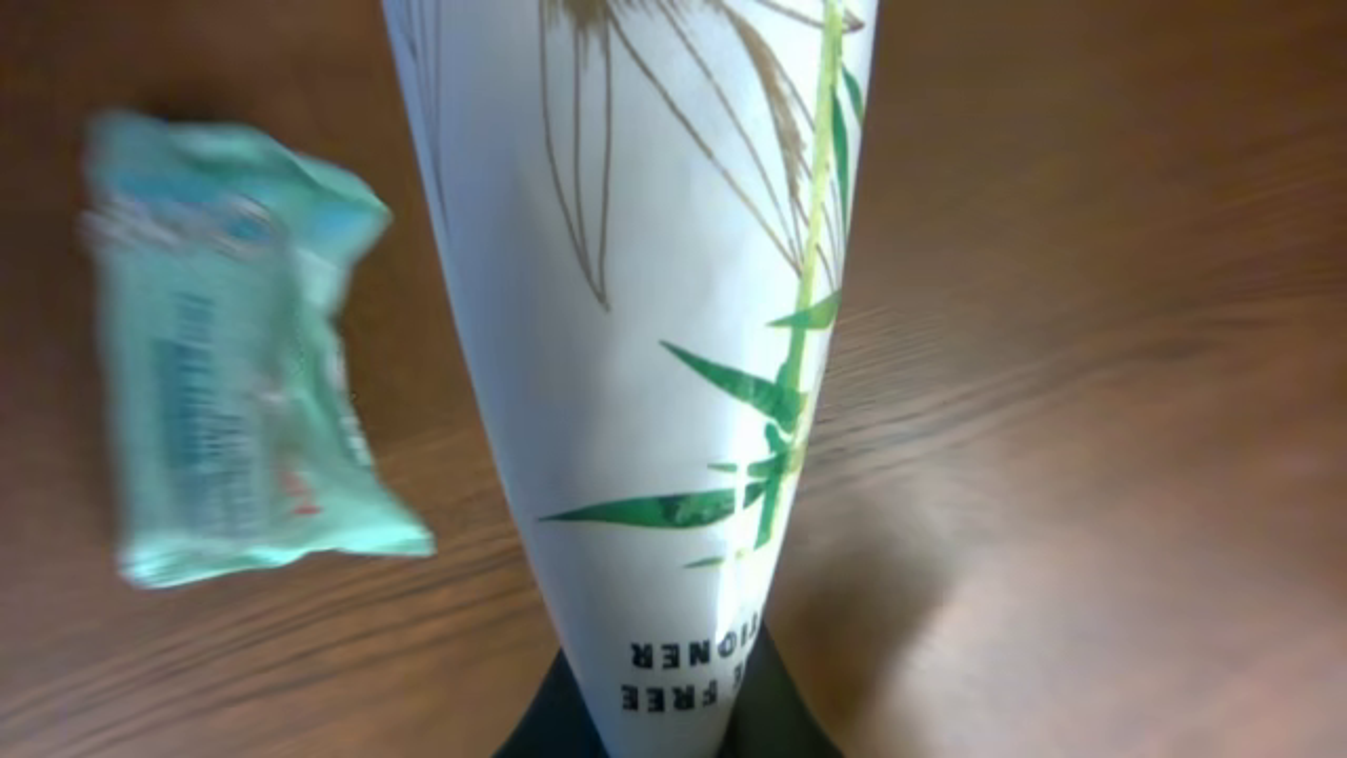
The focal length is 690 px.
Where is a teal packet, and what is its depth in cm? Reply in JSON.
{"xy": [236, 224], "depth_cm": 17.5}
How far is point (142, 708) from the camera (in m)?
0.223
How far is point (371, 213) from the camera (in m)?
0.197
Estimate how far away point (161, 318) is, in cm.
17.5
